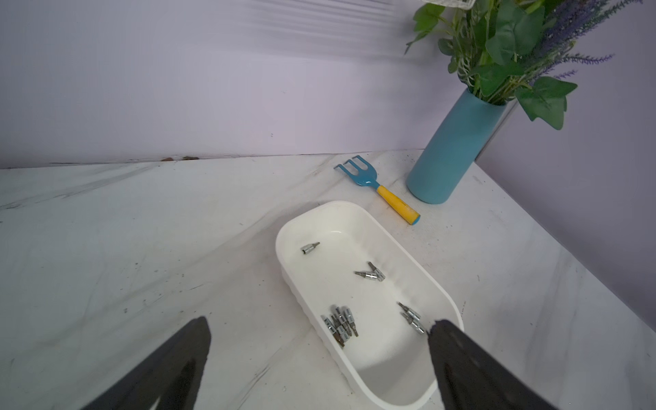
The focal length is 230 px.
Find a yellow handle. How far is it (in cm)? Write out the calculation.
Location: (411, 215)
Endpoints: (379, 185), (417, 222)
Apparent size = √((417 − 379)² + (222 − 185)²) = 53 px
Physical size ≈ 10.4 cm
Distance = focal length × physical size ÷ apparent size = 230 × 10.4 ÷ 53 = 45.1 cm
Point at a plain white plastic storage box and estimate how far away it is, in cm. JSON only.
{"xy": [383, 360], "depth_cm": 29.7}
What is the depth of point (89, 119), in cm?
38.8
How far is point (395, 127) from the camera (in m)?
0.587
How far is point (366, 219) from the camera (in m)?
0.379
